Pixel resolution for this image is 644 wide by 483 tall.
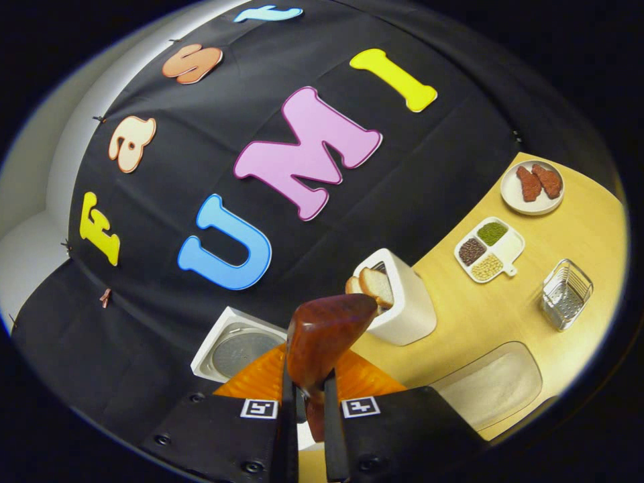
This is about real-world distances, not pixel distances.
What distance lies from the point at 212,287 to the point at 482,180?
1.10m

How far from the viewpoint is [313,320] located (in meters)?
0.07

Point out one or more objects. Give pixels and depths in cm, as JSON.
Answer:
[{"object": "wooden spoon", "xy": [322, 335], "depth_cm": 7.5}]

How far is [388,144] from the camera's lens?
54.5 cm

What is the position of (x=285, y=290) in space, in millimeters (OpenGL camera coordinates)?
(-130, -202, -754)

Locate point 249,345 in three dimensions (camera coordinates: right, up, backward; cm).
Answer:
(-16.0, -26.9, -42.1)

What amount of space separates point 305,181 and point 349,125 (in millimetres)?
226

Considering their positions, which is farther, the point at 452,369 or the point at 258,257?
the point at 258,257

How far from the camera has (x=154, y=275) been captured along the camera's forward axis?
66.2cm

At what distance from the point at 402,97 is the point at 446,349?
0.75 m

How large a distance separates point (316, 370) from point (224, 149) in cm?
65.4

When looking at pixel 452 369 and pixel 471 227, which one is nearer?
pixel 452 369

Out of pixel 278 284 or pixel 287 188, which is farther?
pixel 278 284

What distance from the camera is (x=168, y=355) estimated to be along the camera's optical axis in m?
0.72

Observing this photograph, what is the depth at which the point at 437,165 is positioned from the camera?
1.867 ft

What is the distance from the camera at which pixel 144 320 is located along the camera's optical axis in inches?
26.38

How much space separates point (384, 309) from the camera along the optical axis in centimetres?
41.6

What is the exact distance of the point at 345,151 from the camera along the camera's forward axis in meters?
0.56
